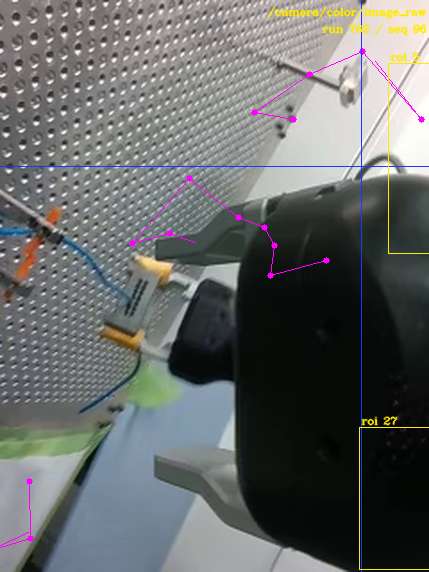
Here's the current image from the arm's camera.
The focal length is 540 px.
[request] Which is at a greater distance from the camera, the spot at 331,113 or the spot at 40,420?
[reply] the spot at 331,113
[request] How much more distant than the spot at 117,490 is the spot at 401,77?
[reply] 14.4 in
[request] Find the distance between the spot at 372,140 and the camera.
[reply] 51.9 in
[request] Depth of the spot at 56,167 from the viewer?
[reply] 17.5 in
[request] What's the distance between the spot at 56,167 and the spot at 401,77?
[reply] 43.7 in
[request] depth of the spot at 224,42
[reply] 22.8 in
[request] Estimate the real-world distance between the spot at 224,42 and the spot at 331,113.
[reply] 32.4 in
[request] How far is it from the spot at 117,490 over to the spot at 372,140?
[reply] 38.1 in
